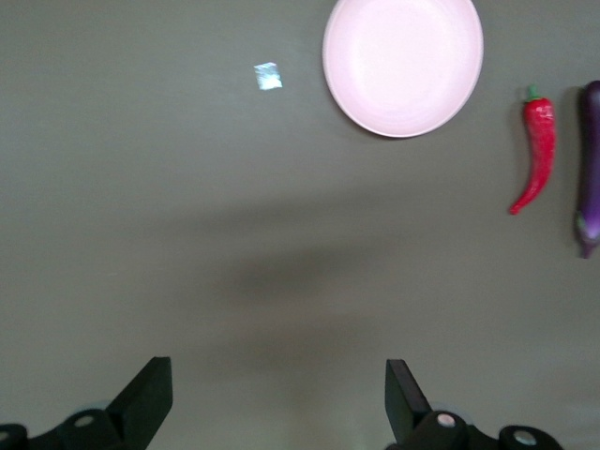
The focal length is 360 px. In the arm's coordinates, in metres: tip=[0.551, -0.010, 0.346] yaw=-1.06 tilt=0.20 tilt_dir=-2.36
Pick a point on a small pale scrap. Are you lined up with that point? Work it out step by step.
Small pale scrap: at (269, 76)
Going straight down, the gripper lands at: (280, 203)
Offset right in the image ~ -0.009 m
Offset up in the image ~ 0.163 m
Image right, in the arm's axes = (cos(yaw), sin(yaw)) = (cos(-1.06), sin(-1.06)) = (0.489, -0.872)
Image up, in the arm's axes = (-sin(yaw), cos(yaw)) = (0.872, 0.489)
Move = offset right * image right + offset up * image up = -0.009 * (0.489, -0.872) + 0.163 * (0.872, 0.489) = (0.138, 0.088) m
Target = tip + move = (0.551, -0.010) + (0.138, 0.088) = (0.689, 0.078) m
Length of the move = sqrt(0.138**2 + 0.088**2) = 0.164 m
Lined up (within 0.02 m)? 0.164 >= 0.02, so no
